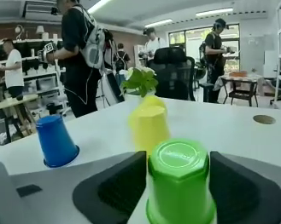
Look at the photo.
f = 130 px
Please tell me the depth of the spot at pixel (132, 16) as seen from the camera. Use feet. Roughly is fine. 14 ft
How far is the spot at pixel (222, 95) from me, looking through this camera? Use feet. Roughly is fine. 8 ft
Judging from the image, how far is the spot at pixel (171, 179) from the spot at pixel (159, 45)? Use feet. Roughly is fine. 9 ft
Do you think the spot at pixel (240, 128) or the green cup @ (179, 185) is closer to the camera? the green cup @ (179, 185)
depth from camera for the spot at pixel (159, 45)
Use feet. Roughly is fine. 8 ft
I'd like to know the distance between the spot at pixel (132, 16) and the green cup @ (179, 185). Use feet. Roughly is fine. 18 ft
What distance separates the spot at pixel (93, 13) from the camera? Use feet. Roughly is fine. 12 ft
